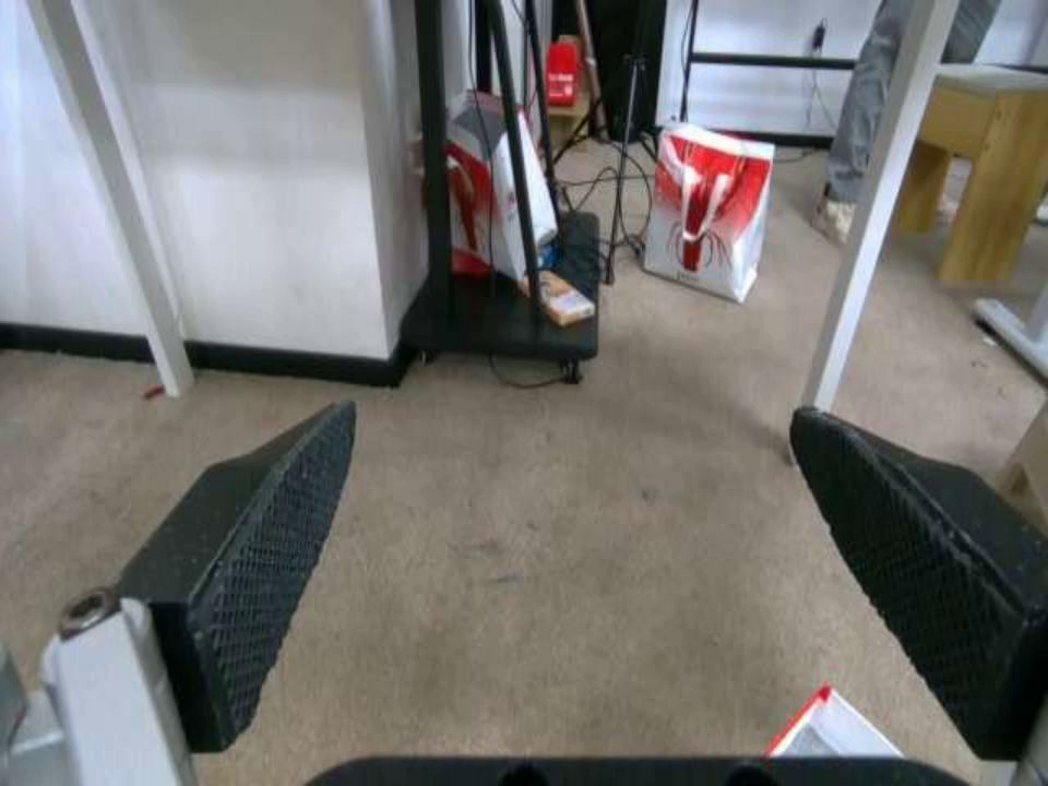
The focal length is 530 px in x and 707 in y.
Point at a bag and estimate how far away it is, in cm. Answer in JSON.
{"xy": [711, 176], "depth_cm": 132.8}
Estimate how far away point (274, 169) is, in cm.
92.9
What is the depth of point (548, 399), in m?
1.074
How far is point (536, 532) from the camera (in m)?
0.823
